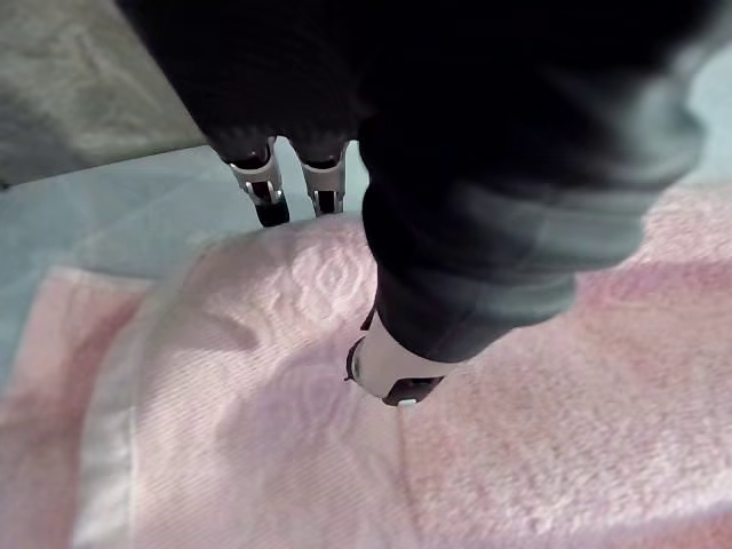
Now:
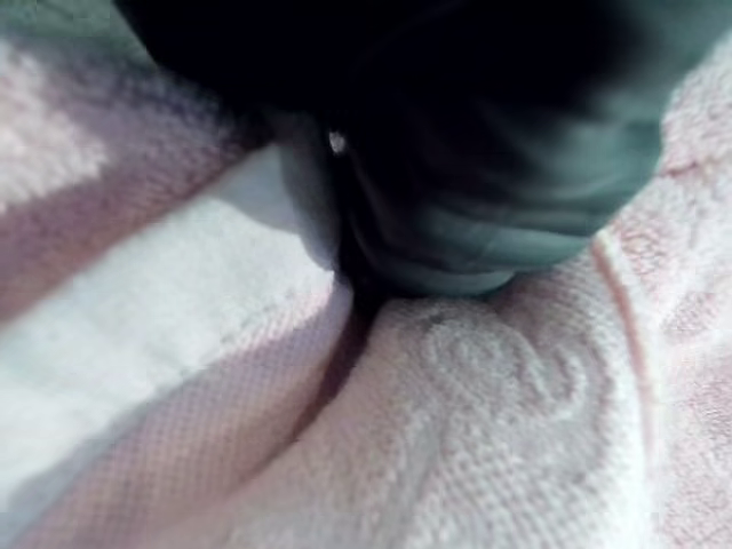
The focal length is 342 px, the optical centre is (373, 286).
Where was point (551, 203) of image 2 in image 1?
moved
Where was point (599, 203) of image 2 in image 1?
moved
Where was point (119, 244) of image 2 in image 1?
out of view
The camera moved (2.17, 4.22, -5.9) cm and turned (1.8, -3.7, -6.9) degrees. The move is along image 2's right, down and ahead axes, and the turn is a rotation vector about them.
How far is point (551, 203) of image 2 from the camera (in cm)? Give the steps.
In image 1: it moved, so can't triangulate
Depth ~ 6.2 cm
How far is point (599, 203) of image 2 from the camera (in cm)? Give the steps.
In image 1: it moved, so can't triangulate
Depth ~ 6.3 cm
